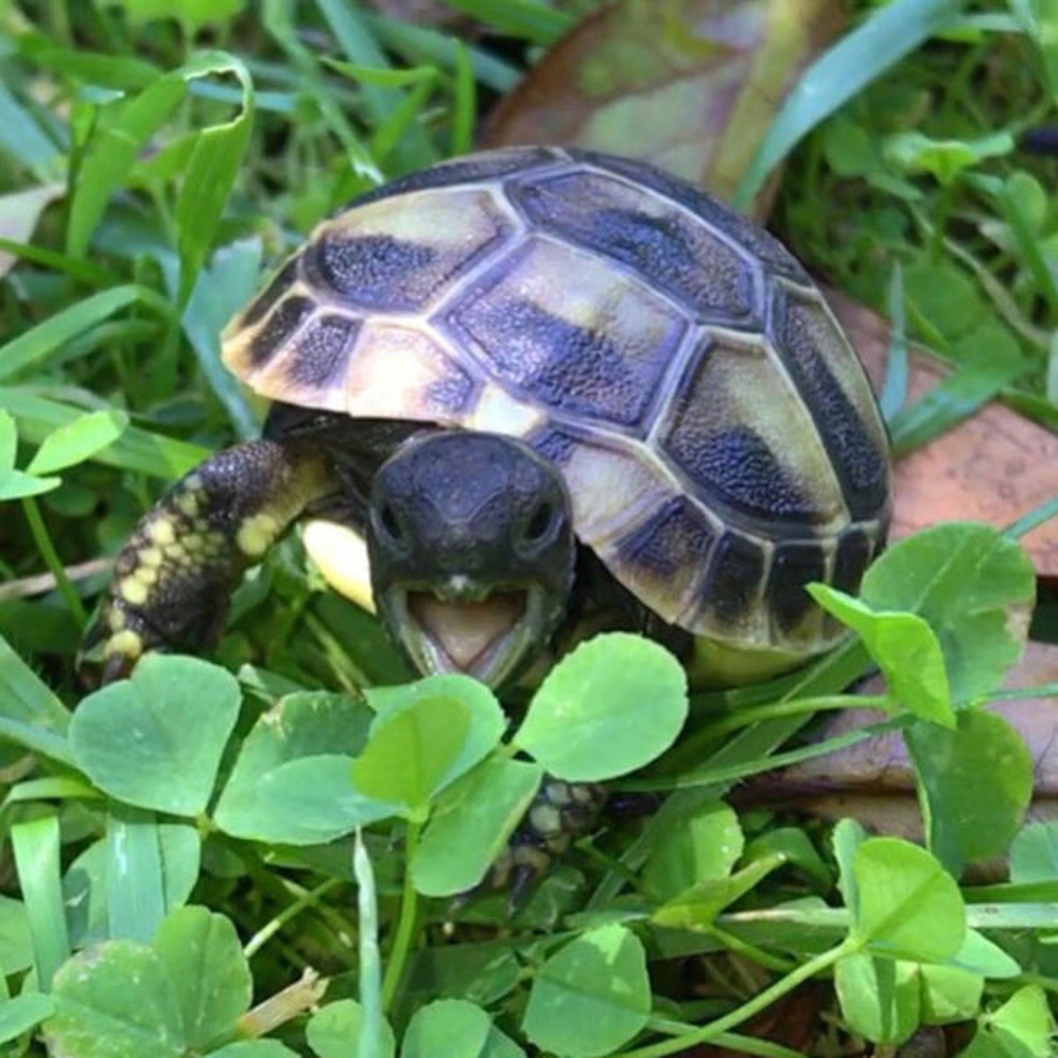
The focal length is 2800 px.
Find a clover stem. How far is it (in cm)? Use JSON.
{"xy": [748, 1005], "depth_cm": 14.4}
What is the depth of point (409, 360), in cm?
16.6
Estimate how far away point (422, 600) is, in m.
0.16
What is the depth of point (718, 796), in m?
0.16
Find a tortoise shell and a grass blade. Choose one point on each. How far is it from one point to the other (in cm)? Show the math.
Tortoise shell: at (605, 371), depth ~ 16.6 cm
Grass blade: at (210, 171), depth ~ 18.5 cm
Offset in the image plane ~ 2.9 cm
Depth offset = 18.5 - 16.6 = 1.9 cm
Distance = sqrt(offset in the image plane**2 + depth offset**2) = sqrt(2.9**2 + 1.9**2) = 3.5 cm
